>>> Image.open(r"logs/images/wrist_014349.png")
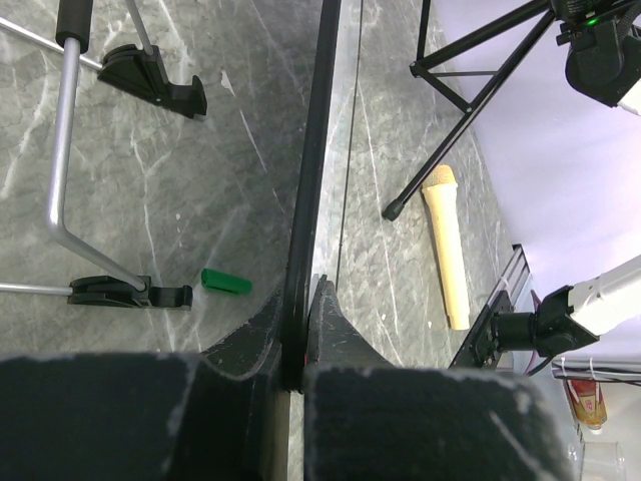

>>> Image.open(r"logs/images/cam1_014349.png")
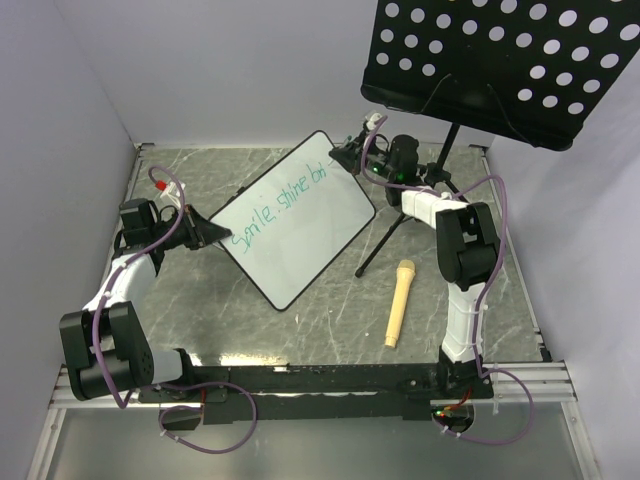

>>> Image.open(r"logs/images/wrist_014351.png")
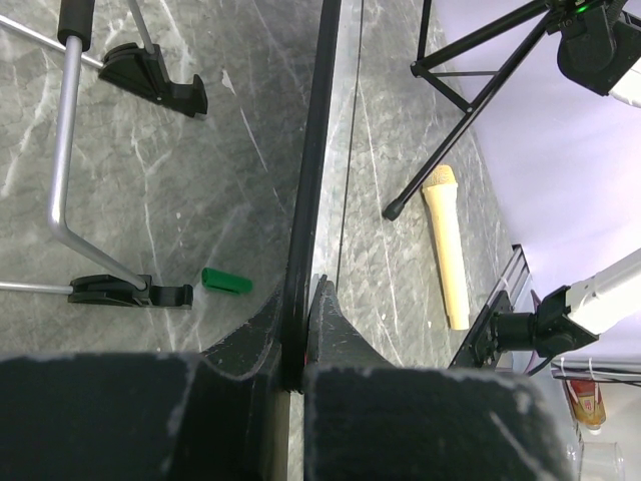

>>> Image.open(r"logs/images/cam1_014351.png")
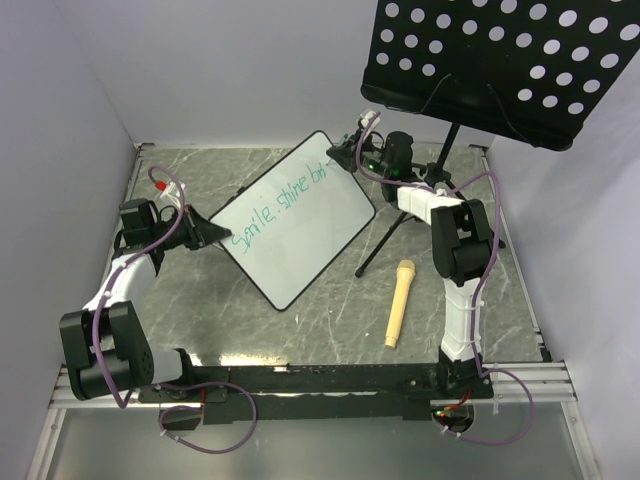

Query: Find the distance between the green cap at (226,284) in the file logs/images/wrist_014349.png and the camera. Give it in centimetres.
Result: 30
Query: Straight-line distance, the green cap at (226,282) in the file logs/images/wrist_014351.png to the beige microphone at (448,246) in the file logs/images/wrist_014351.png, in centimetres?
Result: 36
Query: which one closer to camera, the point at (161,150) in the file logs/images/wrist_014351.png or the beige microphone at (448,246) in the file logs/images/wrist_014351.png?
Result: point at (161,150) in the file logs/images/wrist_014351.png
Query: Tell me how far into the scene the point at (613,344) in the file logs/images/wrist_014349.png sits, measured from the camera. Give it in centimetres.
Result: 84
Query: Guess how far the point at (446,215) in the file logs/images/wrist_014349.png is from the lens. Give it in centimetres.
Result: 55
